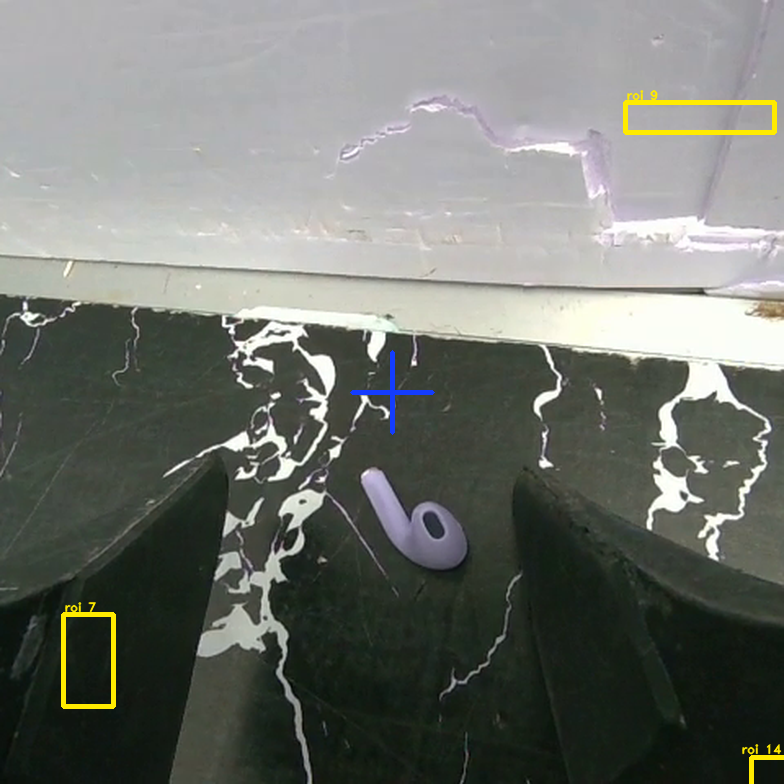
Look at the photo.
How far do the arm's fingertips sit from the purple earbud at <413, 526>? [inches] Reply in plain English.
approx 0.6 inches
